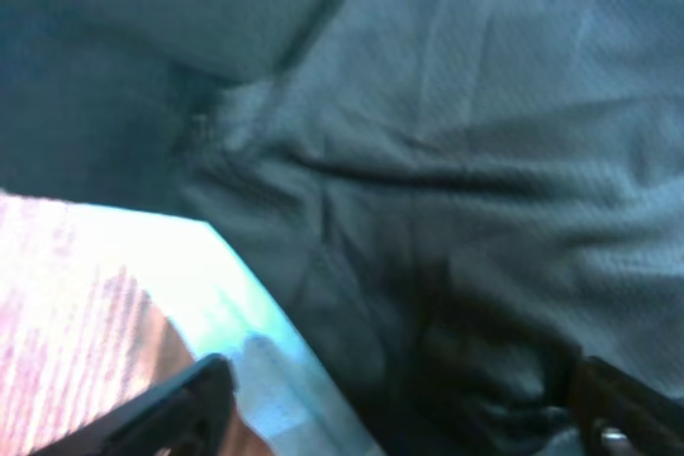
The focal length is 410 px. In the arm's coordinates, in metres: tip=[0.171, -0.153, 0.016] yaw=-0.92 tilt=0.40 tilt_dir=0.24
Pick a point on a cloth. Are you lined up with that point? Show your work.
Cloth: pixel (499, 191)
Where the gripper would land: (392, 356)
Error right in the image ≈ 0.026 m
Error up in the image ≈ 0.043 m
Image right, in the arm's axes = (cos(yaw), sin(yaw)) = (cos(-0.92), sin(-0.92)) = (0.606, -0.796)
Image up, in the arm's axes = (-sin(yaw), cos(yaw)) = (0.796, 0.606)
Move = error right × image right + error up × image up = 0.026 × (0.606, -0.796) + 0.043 × (0.796, 0.606) = (0.050, 0.005) m
New position = tip + move = (0.171, -0.153) + (0.050, 0.005) = (0.221, -0.148) m
Distance to move = √(0.050² + 0.005²) = 0.050 m
Lined up (within 0.02 m)? 0.050 ≥ 0.02, so no
